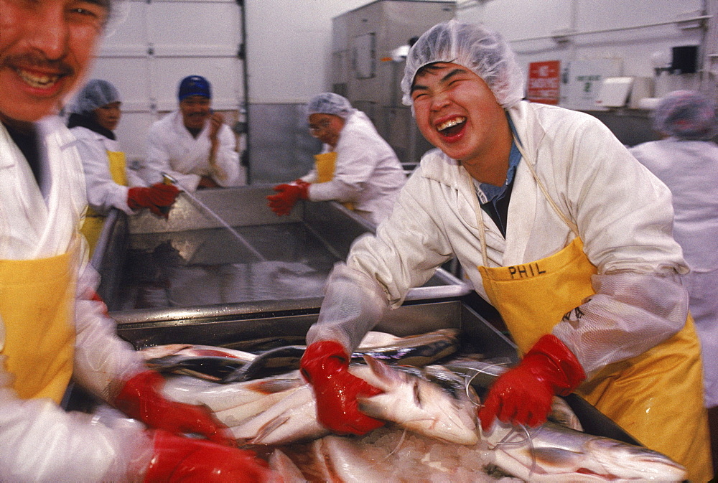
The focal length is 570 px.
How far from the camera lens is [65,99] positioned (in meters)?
1.21

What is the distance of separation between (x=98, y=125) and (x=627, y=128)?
4118 millimetres

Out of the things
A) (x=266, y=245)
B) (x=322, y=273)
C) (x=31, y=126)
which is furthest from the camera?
(x=266, y=245)

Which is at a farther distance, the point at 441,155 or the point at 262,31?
the point at 262,31

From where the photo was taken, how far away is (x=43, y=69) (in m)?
1.09

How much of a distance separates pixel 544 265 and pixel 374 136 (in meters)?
2.79

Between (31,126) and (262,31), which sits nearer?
(31,126)

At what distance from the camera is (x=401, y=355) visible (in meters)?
1.99

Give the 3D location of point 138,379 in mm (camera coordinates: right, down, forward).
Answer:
(-580, 363, 1512)

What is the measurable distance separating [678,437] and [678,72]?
11.5ft

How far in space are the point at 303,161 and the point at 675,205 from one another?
589 cm

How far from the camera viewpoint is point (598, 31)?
206 inches

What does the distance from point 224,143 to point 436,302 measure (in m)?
3.59

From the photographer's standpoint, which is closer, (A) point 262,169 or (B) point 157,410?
(B) point 157,410

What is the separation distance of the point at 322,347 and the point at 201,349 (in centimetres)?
57

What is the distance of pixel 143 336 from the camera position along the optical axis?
6.71ft

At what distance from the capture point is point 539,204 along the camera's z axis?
66.7 inches

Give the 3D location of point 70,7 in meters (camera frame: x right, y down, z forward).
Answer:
(-0.57, -0.46, 1.12)

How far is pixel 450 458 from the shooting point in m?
1.46

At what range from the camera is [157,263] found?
3400mm

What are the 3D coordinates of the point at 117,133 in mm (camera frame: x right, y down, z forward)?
(-2997, -1345, 7113)

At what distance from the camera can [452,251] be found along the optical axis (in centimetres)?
201

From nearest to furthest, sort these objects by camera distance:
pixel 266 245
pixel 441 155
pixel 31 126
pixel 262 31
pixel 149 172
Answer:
pixel 31 126 → pixel 441 155 → pixel 266 245 → pixel 149 172 → pixel 262 31
